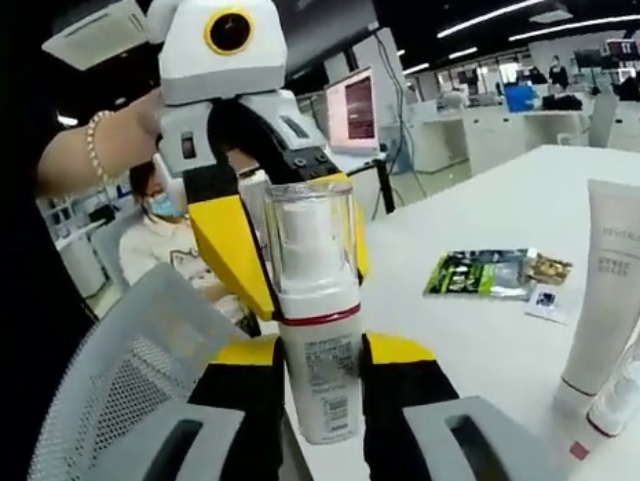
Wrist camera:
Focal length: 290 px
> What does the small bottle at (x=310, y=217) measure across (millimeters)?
27 millimeters wide.
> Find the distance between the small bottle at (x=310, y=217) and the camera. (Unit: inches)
That's 3.6 inches.
